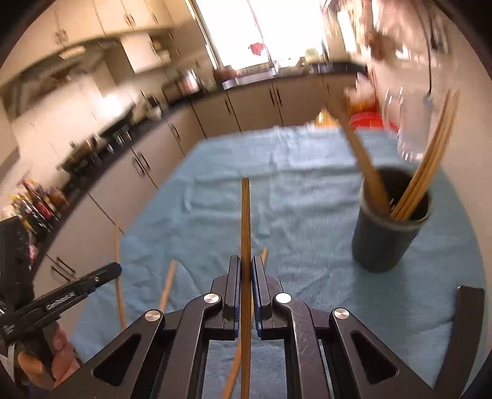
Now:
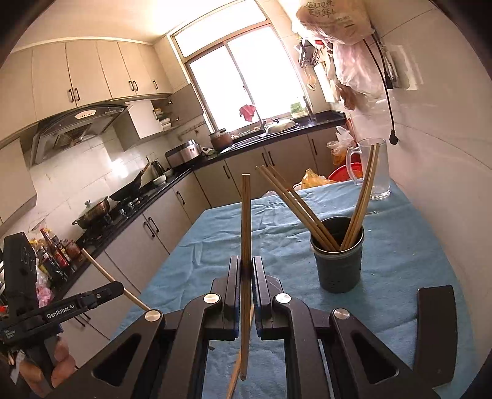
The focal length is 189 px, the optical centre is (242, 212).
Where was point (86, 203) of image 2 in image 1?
[71, 143]
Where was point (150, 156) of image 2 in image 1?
[145, 89]
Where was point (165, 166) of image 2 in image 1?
[161, 100]
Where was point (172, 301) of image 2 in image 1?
[150, 257]
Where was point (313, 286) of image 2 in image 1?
[342, 257]
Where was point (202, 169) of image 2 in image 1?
[202, 104]
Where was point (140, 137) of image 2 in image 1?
[136, 72]
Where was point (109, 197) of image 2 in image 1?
[97, 134]
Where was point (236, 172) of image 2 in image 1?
[238, 107]
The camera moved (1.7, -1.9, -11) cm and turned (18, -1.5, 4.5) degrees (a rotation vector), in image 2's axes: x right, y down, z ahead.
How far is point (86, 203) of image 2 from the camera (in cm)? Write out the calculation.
Same point in image 1: (71, 143)
Lens distortion: too large to triangulate
Estimated depth ≈ 97.3 cm
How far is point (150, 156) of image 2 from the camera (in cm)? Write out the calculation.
Same point in image 1: (145, 89)
Lens distortion: too large to triangulate
Estimated depth ≈ 192.8 cm
